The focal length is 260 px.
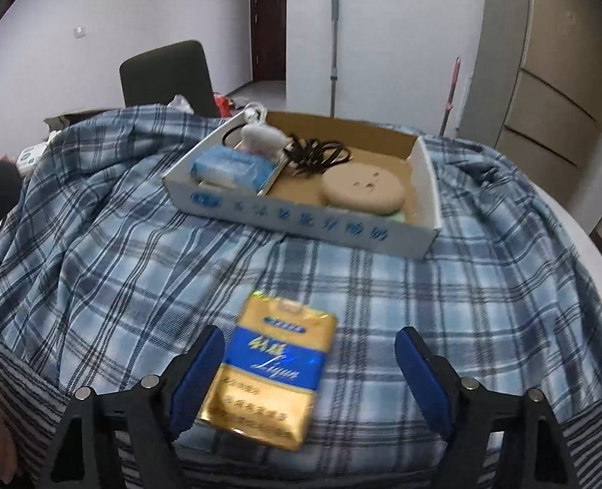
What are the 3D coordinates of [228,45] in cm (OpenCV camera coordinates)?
(-93.6, -258.5, 252.4)

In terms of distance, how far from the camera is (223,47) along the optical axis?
2429 millimetres

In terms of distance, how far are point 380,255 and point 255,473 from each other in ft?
0.581

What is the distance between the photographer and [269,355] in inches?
5.20

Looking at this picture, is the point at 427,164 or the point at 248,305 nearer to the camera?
the point at 248,305

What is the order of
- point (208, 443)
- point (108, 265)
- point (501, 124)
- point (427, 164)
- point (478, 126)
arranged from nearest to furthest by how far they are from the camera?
1. point (208, 443)
2. point (108, 265)
3. point (427, 164)
4. point (501, 124)
5. point (478, 126)

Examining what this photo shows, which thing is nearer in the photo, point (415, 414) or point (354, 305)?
point (415, 414)

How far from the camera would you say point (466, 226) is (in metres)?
0.235

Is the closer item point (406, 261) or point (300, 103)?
point (406, 261)

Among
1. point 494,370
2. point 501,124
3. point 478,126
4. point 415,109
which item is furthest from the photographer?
point 415,109

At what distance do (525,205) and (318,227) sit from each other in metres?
0.231

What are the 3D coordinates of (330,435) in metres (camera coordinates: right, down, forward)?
(0.016, 0.107, 0.116)

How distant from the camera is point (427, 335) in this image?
6.25 inches

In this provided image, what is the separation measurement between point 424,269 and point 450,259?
34 millimetres

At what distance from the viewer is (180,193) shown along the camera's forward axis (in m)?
0.219

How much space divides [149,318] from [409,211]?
0.254 m

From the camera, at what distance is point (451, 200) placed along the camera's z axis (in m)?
0.261

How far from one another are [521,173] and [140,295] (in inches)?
19.10

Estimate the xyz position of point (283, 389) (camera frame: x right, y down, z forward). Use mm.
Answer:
(-9, 74, 118)

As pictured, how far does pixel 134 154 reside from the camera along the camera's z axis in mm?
286

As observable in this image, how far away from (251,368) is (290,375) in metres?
0.021

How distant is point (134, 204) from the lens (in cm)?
25.3

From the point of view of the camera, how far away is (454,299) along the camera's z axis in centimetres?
17.7
